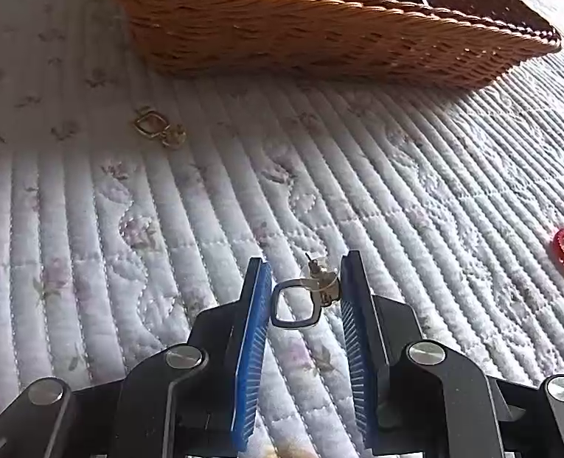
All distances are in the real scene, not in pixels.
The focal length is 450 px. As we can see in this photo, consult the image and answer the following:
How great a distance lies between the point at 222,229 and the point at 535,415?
4.79 inches

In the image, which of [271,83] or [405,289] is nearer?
[405,289]

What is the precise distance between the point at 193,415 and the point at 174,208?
10.1 cm

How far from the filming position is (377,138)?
22.1 centimetres

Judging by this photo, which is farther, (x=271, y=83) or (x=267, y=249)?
(x=271, y=83)

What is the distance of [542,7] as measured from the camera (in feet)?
1.901

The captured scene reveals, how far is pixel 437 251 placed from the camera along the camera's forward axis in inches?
7.14

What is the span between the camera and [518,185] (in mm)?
225

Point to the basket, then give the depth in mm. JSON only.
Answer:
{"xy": [308, 25], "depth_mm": 191}

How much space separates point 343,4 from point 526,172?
0.481 ft

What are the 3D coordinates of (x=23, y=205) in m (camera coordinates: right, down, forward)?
(-0.095, -0.006, 0.147)

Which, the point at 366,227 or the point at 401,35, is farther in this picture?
the point at 401,35

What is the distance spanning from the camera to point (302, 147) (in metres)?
0.203

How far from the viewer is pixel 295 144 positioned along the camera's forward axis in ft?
0.668

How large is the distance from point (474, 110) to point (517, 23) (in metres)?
0.081

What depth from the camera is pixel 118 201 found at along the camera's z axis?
0.527 feet

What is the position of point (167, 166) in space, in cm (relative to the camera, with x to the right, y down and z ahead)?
(-4.6, -2.5, 17.8)

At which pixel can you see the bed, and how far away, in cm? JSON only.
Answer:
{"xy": [13, 187], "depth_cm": 15.0}

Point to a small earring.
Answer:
[301, 297]

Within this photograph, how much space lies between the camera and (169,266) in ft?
0.489
